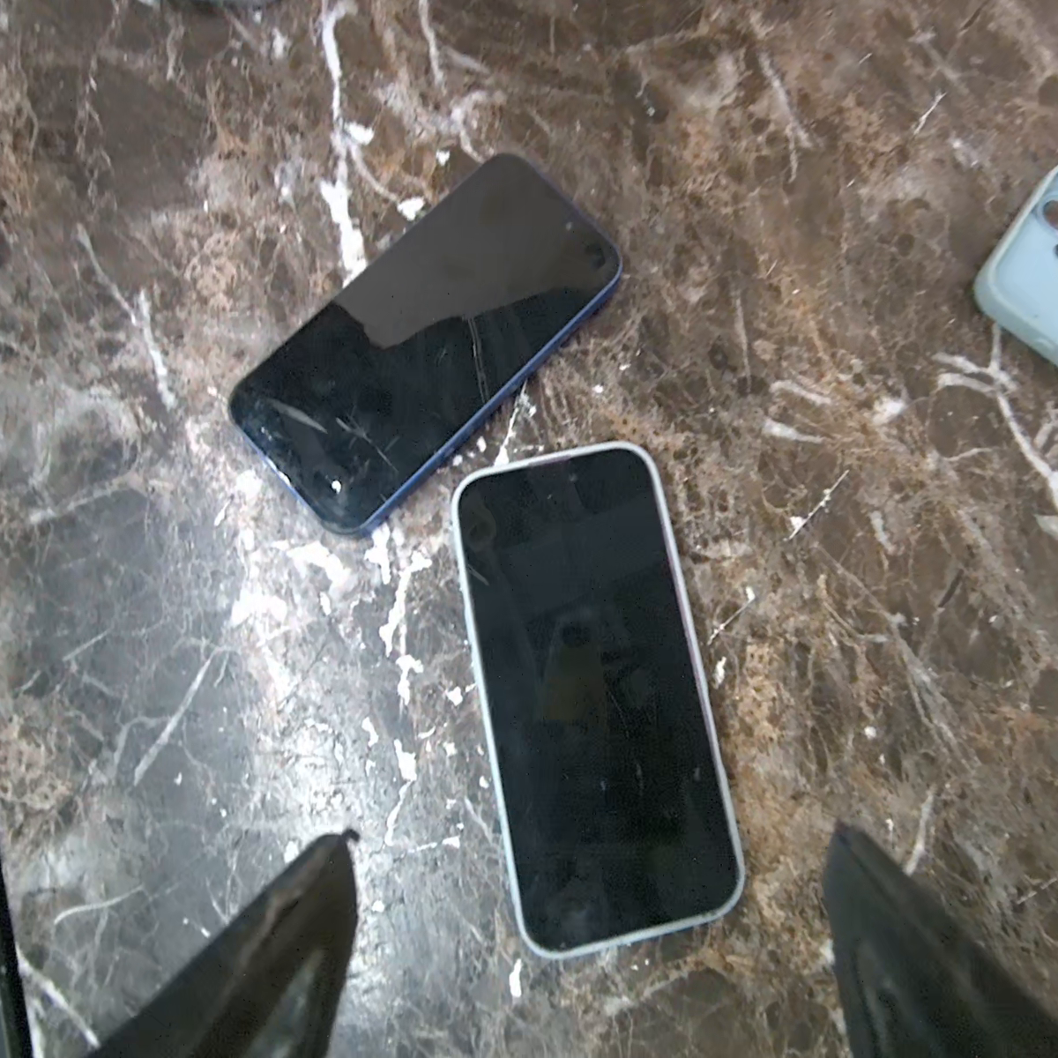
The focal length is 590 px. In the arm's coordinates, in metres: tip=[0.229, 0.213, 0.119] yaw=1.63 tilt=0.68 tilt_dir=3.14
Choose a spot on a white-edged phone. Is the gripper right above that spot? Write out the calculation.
White-edged phone: at (594, 697)
Spot straight below the gripper: (565, 758)
Error right in the image ≈ 0.009 m
Error up in the image ≈ 0.017 m
Image right, in the arm's axes = (cos(yaw), sin(yaw)) = (cos(1.63), sin(1.63)) = (-0.059, 0.998)
Image up, in the arm's axes = (-sin(yaw), cos(yaw)) = (-0.998, -0.059)
Move = error right × image right + error up × image up = 0.009 × (-0.059, 0.998) + 0.017 × (-0.998, -0.059) = (-0.017, 0.008) m
Goal = tip + move = (0.229, 0.213) + (-0.017, 0.008) = (0.212, 0.221) m
Distance to move = √((-0.017)² + 0.008²) = 0.019 m
Lined up (within 0.02 m)? 0.019 < 0.02, so yes
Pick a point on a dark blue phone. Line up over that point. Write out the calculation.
Dark blue phone: at (428, 338)
Spot straight below the gripper: (565, 758)
Error right in the image ≈ -0.052 m
Error up in the image ≈ 0.139 m
Image right, in the arm's axes = (cos(yaw), sin(yaw)) = (cos(1.63), sin(1.63)) = (-0.059, 0.998)
Image up, in the arm's axes = (-sin(yaw), cos(yaw)) = (-0.998, -0.059)
Move = error right × image right + error up × image up = -0.052 × (-0.059, 0.998) + 0.139 × (-0.998, -0.059) = (-0.136, -0.060) m
Goal = tip + move = (0.229, 0.213) + (-0.136, -0.060) = (0.093, 0.153) m
Distance to move = √((-0.136)² + (-0.060)²) = 0.149 m
Lined up before the move (within 0.02 m)? 0.149 ≥ 0.02, so no
